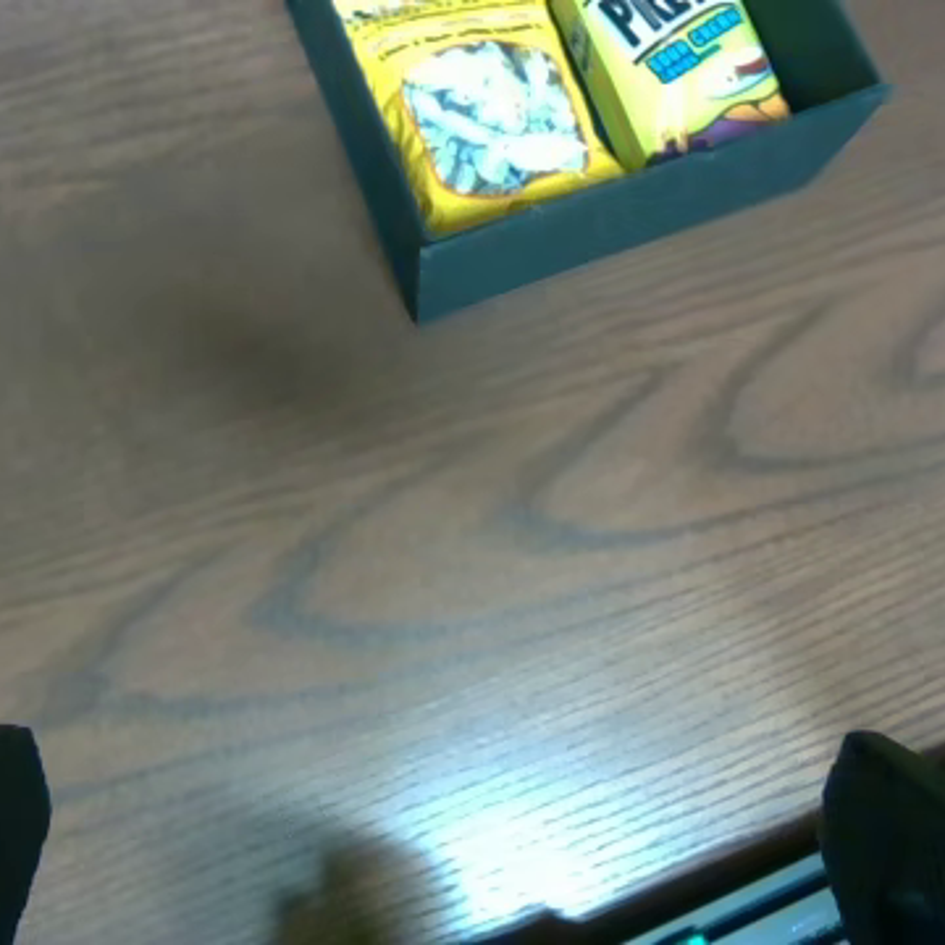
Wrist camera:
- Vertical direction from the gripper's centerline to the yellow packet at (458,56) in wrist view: Up.
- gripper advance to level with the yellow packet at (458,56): 34.7 centimeters.
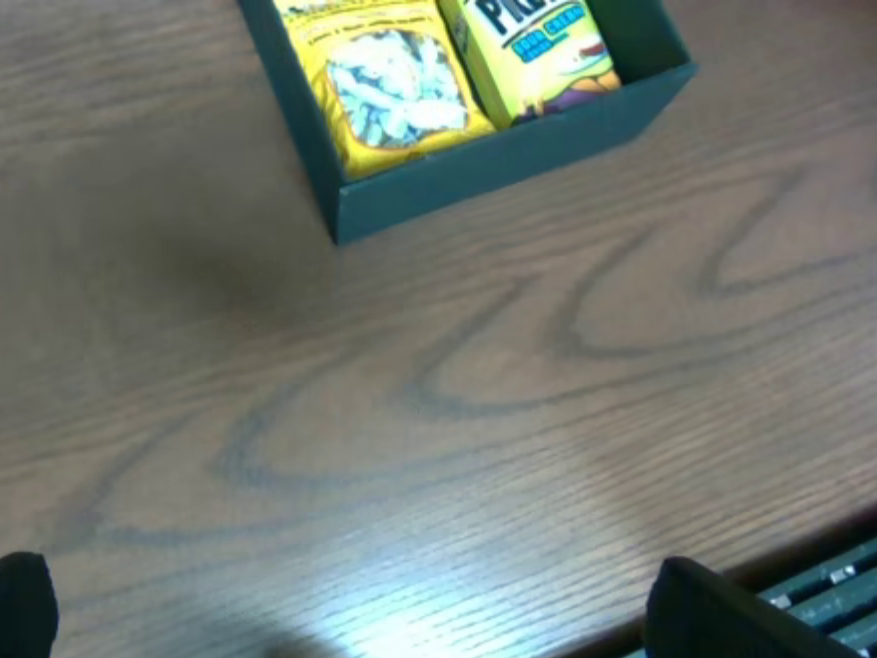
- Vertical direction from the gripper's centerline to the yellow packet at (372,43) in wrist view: Up.
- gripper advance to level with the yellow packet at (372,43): 34.6 centimeters.
